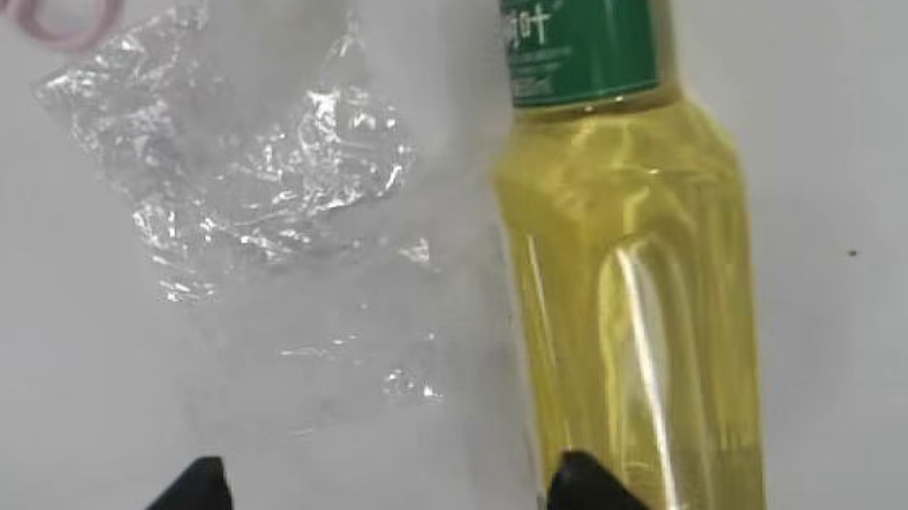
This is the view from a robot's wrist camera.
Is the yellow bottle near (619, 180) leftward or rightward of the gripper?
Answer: right
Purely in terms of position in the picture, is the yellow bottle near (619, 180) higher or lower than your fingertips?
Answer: higher
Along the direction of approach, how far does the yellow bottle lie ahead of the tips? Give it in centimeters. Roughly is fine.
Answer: 8 cm
